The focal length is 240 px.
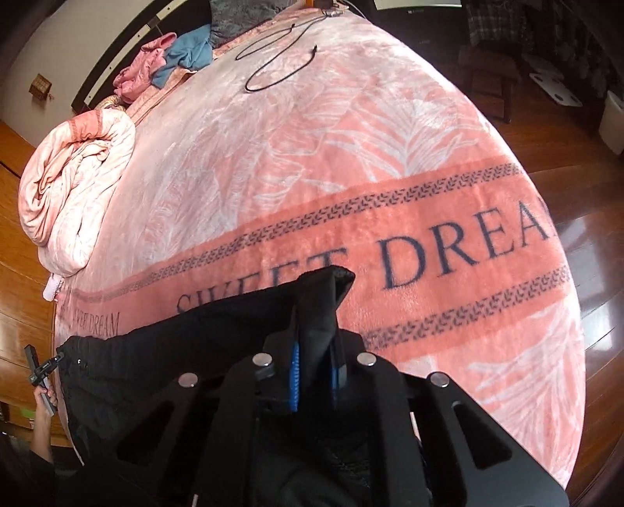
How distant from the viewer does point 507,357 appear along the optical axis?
0.383 feet

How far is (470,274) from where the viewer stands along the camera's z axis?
149 millimetres

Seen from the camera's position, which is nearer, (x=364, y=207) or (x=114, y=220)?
(x=364, y=207)

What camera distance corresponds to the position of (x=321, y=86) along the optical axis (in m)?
0.285

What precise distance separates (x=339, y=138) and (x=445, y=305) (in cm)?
19.3

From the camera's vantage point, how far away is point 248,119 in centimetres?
31.2

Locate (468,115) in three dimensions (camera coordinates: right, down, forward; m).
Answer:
(0.175, -0.160, 0.195)

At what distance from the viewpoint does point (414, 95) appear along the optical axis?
0.229 metres

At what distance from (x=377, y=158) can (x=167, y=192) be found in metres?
0.326

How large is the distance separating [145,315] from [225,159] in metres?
0.237

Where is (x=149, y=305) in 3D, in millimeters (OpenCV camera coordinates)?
(-217, 64, 258)

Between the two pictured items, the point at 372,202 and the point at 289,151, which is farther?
the point at 289,151

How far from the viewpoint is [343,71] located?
290 millimetres

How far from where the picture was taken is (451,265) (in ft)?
0.514

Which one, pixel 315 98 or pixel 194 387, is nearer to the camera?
pixel 194 387

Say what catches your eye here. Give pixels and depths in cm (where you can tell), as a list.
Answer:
- blanket (312, 155): 23.6 cm
- rolled pink quilt (74, 194)
- pants (218, 332)
- thin black cable (292, 73)

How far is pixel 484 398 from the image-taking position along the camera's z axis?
11.3 centimetres

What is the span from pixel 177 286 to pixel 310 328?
213mm
